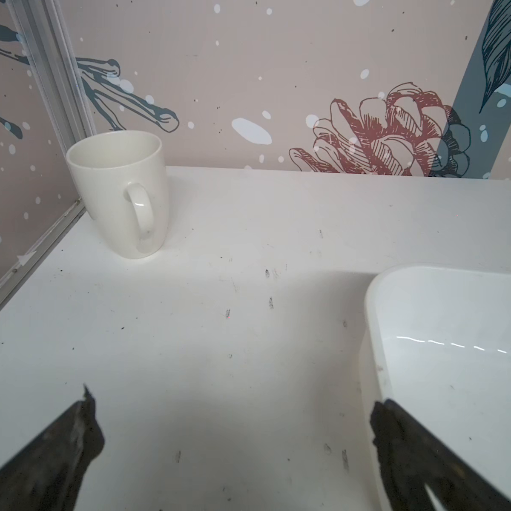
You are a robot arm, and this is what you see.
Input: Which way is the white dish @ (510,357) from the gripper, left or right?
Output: right
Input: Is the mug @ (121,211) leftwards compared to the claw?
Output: yep
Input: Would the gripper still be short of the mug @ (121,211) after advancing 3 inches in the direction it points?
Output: yep
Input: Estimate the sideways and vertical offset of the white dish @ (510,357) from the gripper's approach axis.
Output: right by 8.1 inches and down by 2.9 inches
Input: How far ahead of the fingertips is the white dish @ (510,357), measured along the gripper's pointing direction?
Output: 3.6 inches
